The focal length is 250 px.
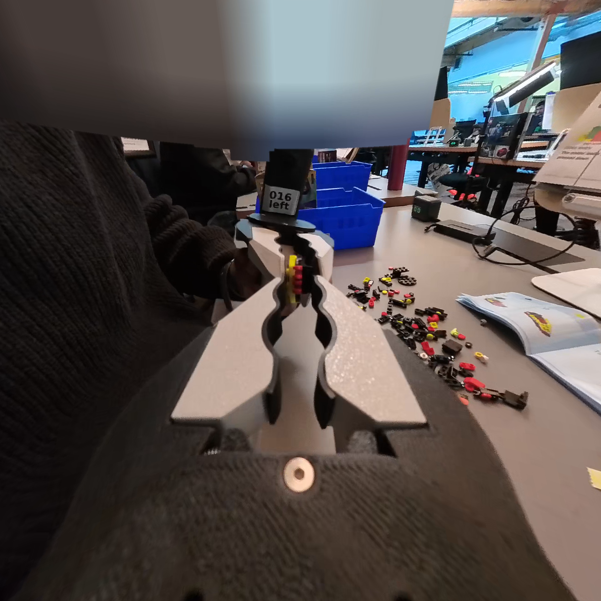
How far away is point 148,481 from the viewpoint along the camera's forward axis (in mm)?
52

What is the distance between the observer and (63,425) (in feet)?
0.539

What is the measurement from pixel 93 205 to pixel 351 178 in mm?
916

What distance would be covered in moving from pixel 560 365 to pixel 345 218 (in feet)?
1.365

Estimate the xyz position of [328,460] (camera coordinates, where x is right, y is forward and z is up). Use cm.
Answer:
(0.6, 5.2, -3.3)

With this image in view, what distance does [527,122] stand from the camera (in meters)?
1.601

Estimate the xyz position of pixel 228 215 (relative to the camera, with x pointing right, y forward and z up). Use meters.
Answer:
(-0.319, 1.108, 0.372)

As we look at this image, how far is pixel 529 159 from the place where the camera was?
1.666 metres

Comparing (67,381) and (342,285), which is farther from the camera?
(342,285)

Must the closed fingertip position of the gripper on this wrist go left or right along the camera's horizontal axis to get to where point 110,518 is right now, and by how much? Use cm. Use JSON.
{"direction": "left", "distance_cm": 3.3}

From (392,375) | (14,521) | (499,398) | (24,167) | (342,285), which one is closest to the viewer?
(392,375)

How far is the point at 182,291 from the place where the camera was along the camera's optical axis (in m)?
0.404

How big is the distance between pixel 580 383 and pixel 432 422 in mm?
324

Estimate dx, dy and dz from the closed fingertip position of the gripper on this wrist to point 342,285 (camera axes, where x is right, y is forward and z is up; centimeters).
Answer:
(7.6, 30.8, 1.3)

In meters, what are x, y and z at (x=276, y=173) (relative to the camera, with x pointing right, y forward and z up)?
(-0.025, 0.261, 0.131)

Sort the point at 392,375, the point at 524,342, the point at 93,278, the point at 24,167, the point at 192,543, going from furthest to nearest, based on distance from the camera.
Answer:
the point at 524,342 → the point at 93,278 → the point at 24,167 → the point at 392,375 → the point at 192,543

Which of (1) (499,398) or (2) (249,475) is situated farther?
(1) (499,398)

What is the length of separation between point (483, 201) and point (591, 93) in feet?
3.200

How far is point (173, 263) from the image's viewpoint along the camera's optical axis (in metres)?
0.375

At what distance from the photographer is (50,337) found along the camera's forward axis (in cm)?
16.3

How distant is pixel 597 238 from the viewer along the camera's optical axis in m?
1.589

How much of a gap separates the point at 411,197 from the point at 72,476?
3.521ft

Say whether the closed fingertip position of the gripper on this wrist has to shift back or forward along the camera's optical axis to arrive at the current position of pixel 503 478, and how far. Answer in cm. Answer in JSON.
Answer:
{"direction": "back", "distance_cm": 9.9}

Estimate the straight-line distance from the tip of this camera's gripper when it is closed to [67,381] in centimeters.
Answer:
17.3

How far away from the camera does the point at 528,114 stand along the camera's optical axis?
62.25 inches

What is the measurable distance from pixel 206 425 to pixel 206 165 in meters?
1.178
